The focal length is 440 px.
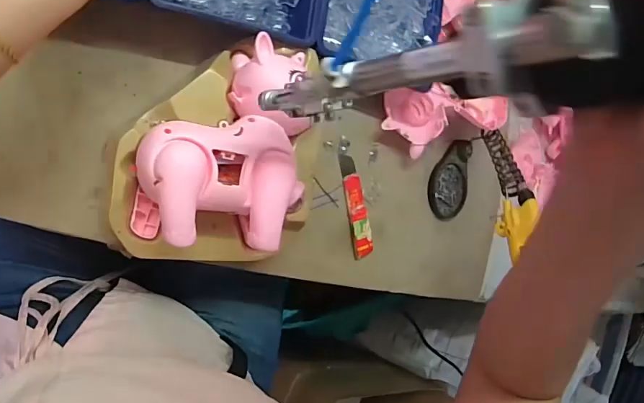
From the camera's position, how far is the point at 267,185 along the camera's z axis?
303 millimetres

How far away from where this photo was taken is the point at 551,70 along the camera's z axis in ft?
0.406

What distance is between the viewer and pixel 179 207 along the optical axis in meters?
0.268

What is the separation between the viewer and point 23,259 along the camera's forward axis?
357 millimetres

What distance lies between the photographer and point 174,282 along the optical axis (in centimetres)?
45.6

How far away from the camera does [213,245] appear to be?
340mm

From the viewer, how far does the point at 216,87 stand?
31.6 cm
